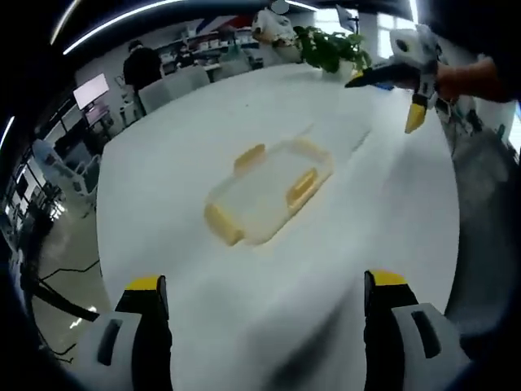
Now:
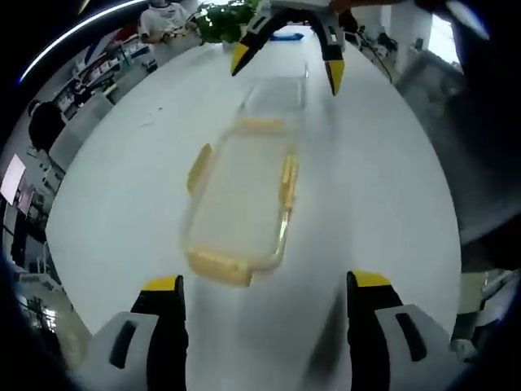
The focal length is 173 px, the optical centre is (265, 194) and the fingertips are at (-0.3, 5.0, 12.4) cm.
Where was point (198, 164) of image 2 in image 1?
[247, 155]
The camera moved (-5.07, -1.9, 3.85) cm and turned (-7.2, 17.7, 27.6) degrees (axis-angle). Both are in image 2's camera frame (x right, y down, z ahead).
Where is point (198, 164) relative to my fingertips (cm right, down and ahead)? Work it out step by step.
Match in image 1: (247, 155)
Lens distortion: too large to triangulate
Depth ≈ 17.3 cm
Right of the camera ≈ -7.2 cm
Down from the camera ≈ -3.2 cm
Offset = (right, down, depth) - fingertips = (-7.2, -3.2, 17.3) - (-0.3, 5.0, 12.4) = (-6.9, -8.2, 4.9) cm
Between the fingers? no
